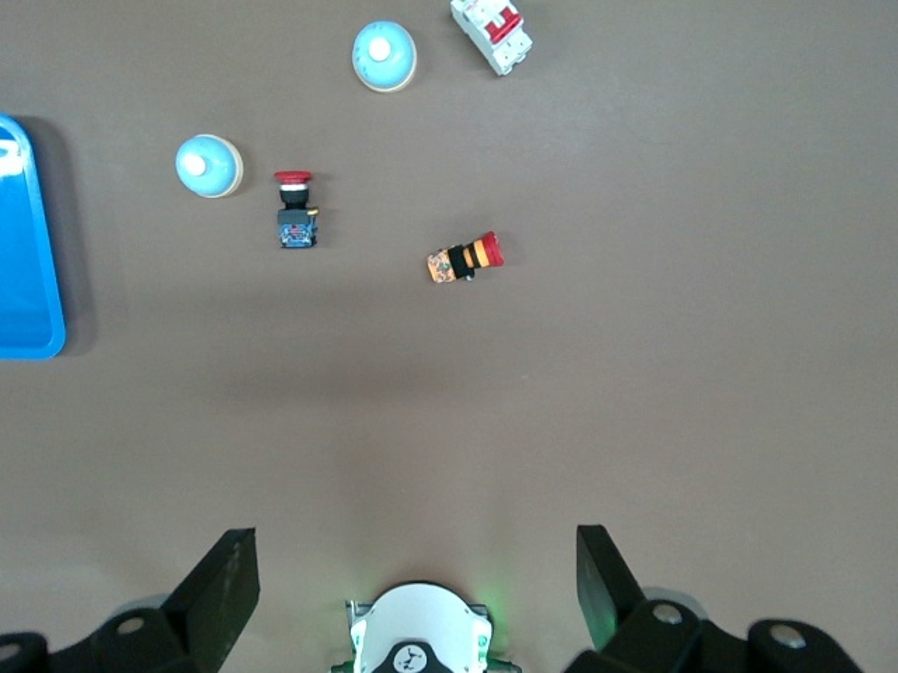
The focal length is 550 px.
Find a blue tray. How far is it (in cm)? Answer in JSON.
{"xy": [32, 328], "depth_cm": 62.8}
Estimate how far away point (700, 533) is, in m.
0.69
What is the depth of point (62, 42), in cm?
55.0
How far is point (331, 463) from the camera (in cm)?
67.2
